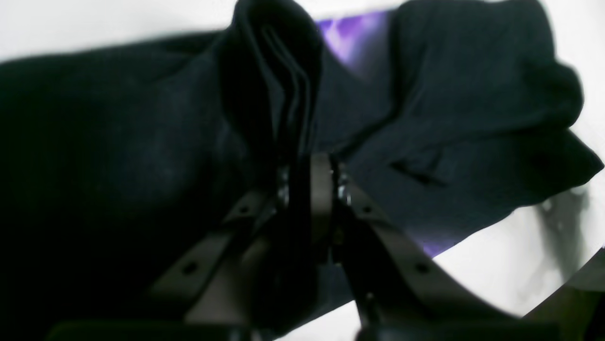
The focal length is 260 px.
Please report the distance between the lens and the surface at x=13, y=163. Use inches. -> The surface at x=13, y=163 sits about 4.1 in away.
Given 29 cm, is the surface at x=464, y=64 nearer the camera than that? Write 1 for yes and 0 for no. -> 1
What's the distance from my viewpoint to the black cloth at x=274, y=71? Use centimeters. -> I'd say 12.2 cm.
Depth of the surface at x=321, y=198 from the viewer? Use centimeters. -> 9.5 cm, roughly.
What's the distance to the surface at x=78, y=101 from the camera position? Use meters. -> Its depth is about 0.111 m.
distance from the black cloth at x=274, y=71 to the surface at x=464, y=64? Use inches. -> Best guess: 5.9 in.
